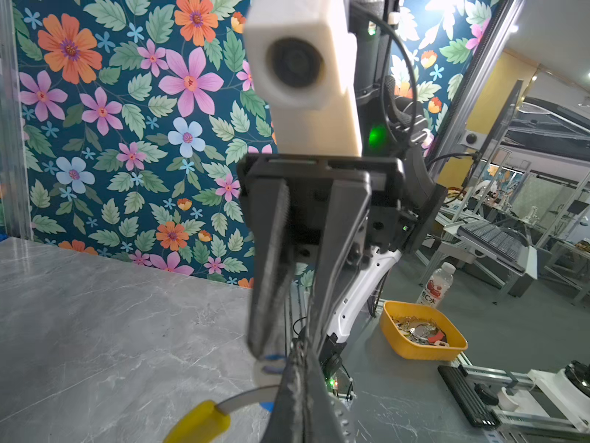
The width across the yellow bin at (413, 351) works out to 26.3 cm.
Checking the bottle at (433, 294) against the yellow bin at (413, 351), the farther from the camera turns out to be the bottle.
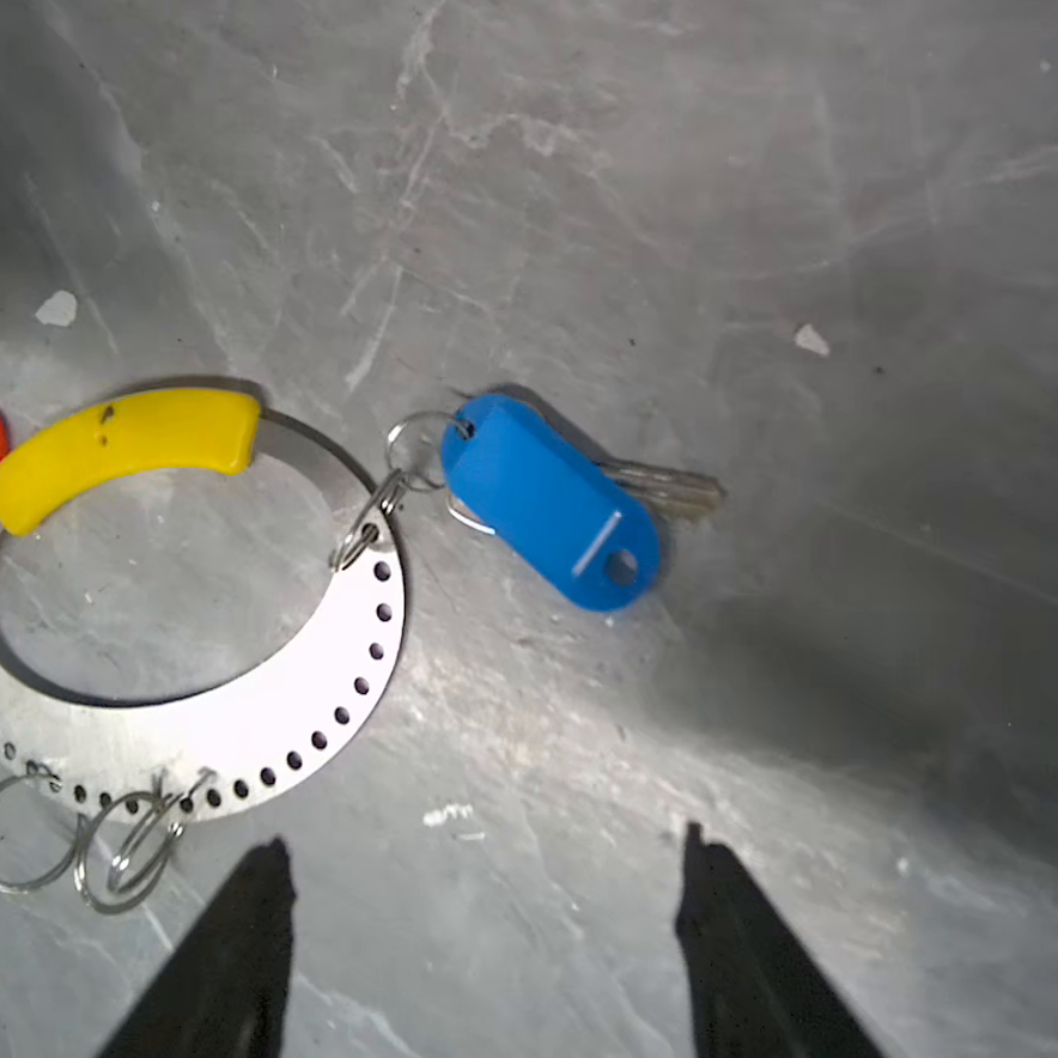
The width across the blue tag at (527, 481) works out to 2.2 cm.
